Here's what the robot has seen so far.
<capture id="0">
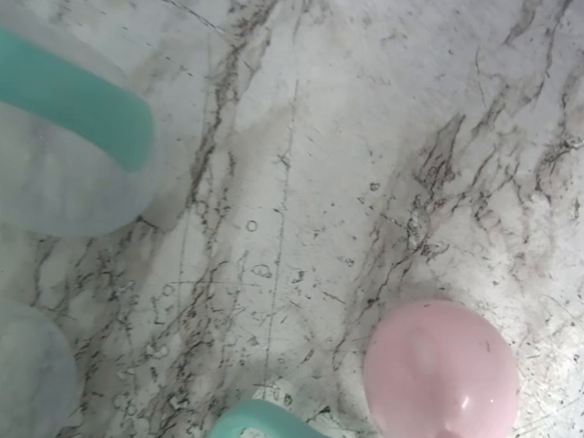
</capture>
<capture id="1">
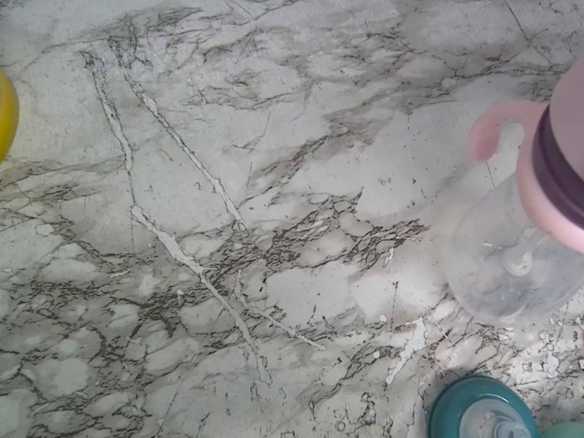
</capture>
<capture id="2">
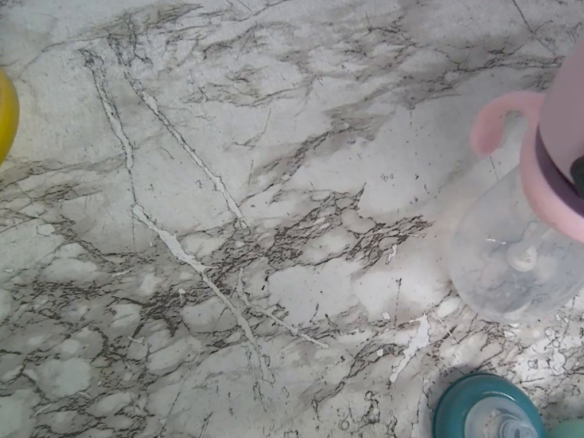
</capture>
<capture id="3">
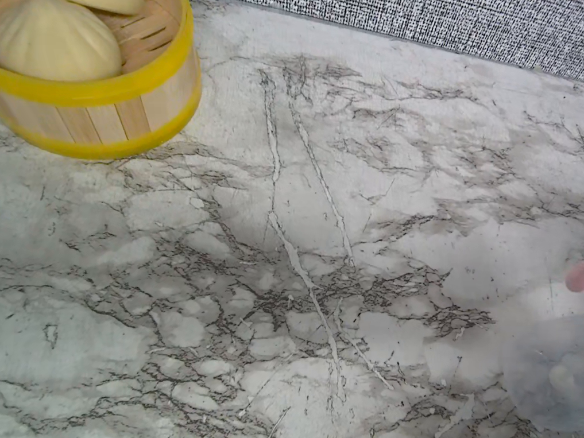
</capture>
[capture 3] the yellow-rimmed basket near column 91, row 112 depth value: 29.1 centimetres
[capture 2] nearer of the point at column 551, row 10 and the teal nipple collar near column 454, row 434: the teal nipple collar near column 454, row 434
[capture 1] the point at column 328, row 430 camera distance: 21.4 centimetres
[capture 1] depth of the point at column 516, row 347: 22.7 centimetres
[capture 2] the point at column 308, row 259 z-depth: 26.0 centimetres
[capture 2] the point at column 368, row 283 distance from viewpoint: 24.9 centimetres
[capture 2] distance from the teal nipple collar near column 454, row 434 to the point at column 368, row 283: 9.9 centimetres
